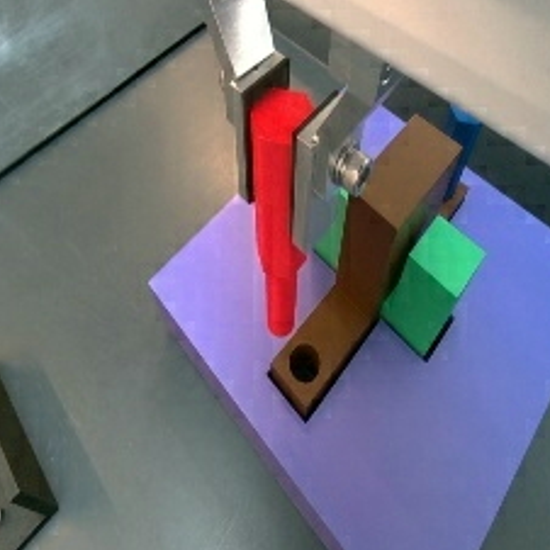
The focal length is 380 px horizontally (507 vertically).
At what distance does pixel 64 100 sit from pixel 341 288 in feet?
1.167

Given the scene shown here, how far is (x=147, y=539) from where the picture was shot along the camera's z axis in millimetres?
250

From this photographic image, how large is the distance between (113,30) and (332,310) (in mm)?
375

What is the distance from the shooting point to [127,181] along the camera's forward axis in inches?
15.12

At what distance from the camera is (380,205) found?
0.624 ft

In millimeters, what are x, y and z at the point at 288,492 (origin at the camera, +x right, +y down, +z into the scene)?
(9, 108, 249)

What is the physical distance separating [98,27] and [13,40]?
87 mm

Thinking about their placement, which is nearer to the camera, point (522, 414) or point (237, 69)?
point (237, 69)

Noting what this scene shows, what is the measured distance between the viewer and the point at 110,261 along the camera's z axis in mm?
343

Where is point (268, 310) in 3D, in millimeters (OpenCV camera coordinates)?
(-3, 14, 197)

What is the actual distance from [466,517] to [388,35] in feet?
0.668

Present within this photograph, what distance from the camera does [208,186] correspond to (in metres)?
0.378

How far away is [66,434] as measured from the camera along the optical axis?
0.279m

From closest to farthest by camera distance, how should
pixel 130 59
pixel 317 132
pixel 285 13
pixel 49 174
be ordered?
pixel 317 132
pixel 49 174
pixel 130 59
pixel 285 13

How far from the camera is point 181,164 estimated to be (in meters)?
0.392

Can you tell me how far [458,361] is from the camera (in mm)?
240

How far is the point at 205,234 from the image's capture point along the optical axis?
28.5cm

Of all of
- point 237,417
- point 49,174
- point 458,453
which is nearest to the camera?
point 458,453

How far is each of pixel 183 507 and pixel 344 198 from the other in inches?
7.44

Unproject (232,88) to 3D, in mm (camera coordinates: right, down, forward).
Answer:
(-15, -49, 132)

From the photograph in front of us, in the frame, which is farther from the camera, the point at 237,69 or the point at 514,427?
the point at 514,427

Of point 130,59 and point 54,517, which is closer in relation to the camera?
point 54,517

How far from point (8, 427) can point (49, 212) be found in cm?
17.3
